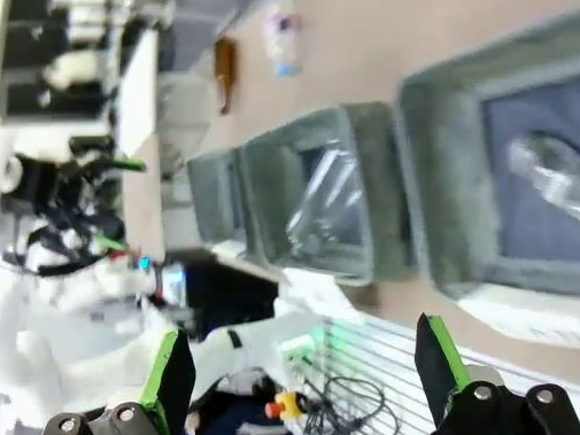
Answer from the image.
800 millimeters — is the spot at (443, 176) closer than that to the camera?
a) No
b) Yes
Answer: b
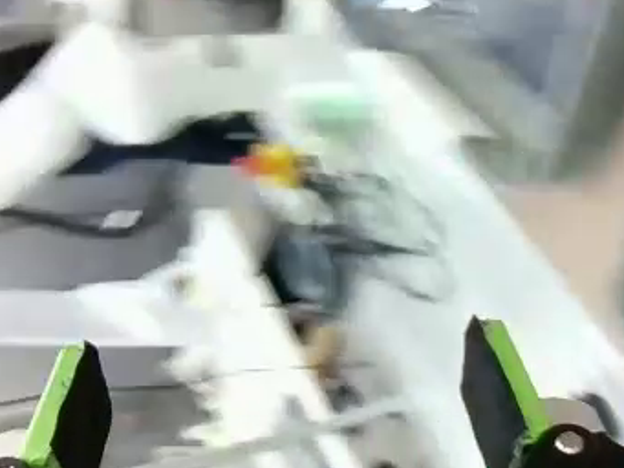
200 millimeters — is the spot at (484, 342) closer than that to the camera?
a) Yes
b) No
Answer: a
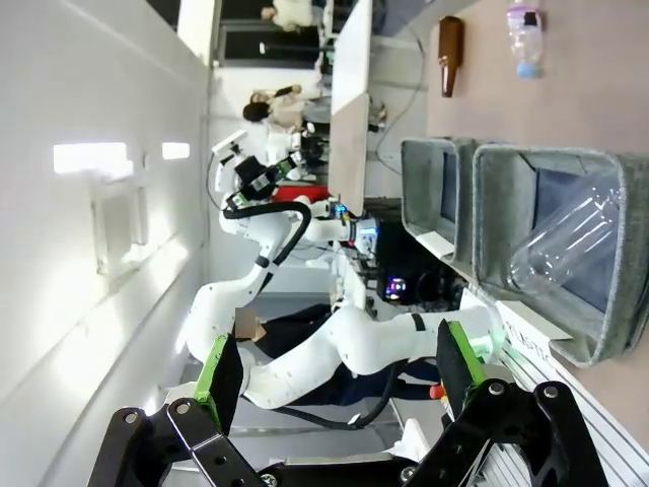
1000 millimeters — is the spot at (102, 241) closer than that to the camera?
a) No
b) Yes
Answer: a
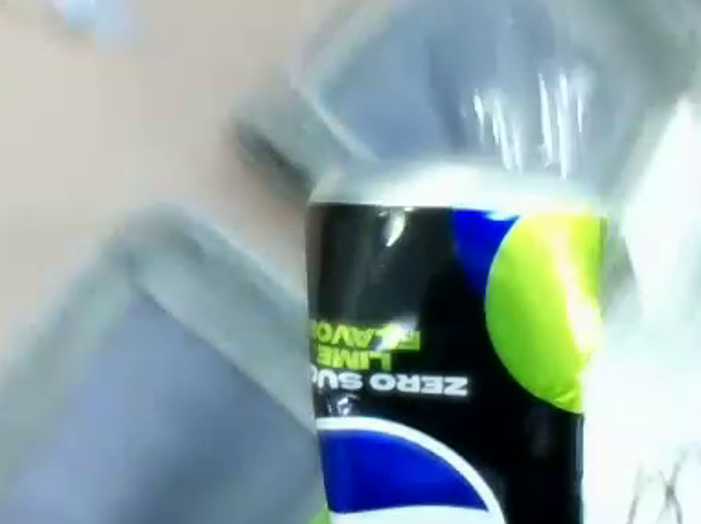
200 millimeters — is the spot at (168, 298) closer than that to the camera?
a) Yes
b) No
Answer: b
